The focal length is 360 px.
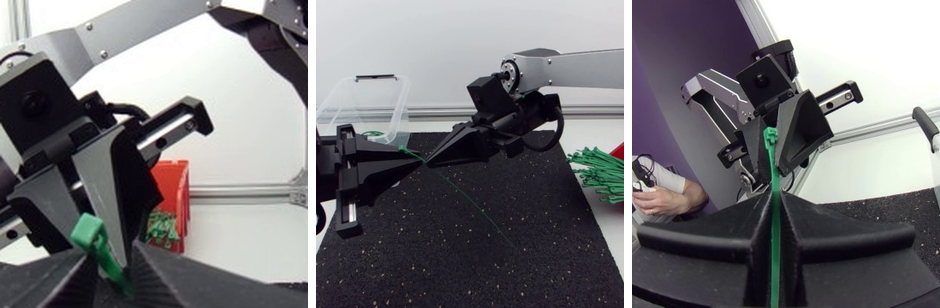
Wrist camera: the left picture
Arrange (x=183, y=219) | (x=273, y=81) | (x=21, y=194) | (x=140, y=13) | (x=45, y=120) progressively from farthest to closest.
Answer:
1. (x=273, y=81)
2. (x=183, y=219)
3. (x=140, y=13)
4. (x=45, y=120)
5. (x=21, y=194)

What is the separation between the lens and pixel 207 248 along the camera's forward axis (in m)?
0.630

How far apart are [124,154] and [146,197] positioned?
0.028 m

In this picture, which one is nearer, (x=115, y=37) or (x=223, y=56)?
(x=115, y=37)

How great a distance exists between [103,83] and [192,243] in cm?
45.2

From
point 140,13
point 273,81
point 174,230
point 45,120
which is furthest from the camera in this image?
point 273,81

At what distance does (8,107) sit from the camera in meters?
0.187

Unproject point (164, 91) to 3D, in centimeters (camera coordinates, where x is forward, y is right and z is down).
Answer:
(84.9, 2.6, -14.9)

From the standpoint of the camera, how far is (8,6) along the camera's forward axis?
2.761 feet

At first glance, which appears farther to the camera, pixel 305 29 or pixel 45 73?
pixel 305 29

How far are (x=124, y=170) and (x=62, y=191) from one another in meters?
0.034

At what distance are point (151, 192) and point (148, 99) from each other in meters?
0.685

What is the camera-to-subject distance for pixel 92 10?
0.838 metres

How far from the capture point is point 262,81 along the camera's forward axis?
2.618 ft

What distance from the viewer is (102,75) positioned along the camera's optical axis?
871 millimetres

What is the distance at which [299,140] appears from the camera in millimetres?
810

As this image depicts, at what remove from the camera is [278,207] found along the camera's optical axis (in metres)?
0.786

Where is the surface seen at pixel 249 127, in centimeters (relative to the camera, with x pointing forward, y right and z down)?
(82.7, 22.7, -6.1)

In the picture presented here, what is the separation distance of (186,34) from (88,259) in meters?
0.789

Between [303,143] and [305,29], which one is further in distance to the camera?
[303,143]

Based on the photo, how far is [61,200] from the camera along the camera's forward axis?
6.22 inches

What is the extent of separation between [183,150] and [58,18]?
46.5cm

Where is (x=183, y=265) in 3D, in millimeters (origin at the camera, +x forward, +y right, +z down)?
(78, 7, 25)
